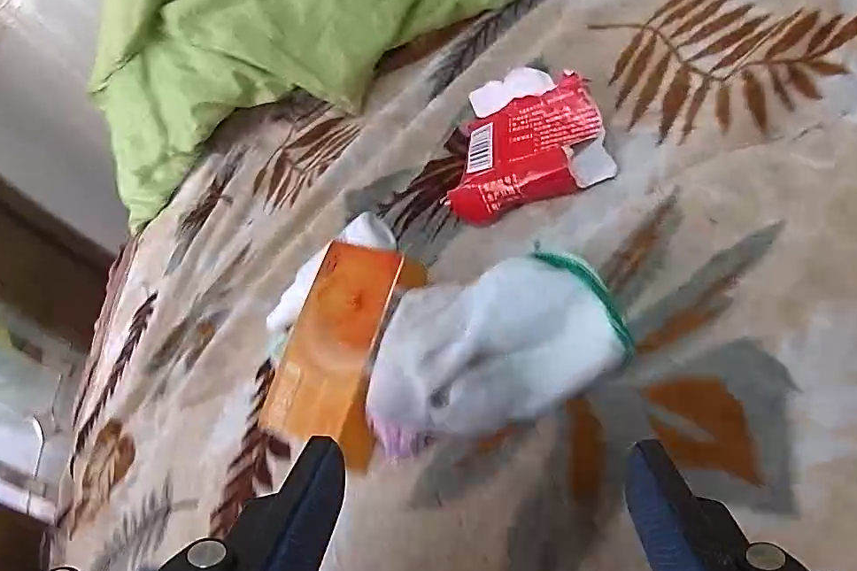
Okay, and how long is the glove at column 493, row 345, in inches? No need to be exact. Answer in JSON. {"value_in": 4}
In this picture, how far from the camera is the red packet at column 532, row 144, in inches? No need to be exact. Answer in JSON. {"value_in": 11}
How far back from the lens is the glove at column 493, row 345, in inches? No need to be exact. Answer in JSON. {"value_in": 8}
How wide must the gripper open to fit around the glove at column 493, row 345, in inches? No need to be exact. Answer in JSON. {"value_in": 2}
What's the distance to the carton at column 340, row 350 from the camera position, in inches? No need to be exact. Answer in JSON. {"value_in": 9}
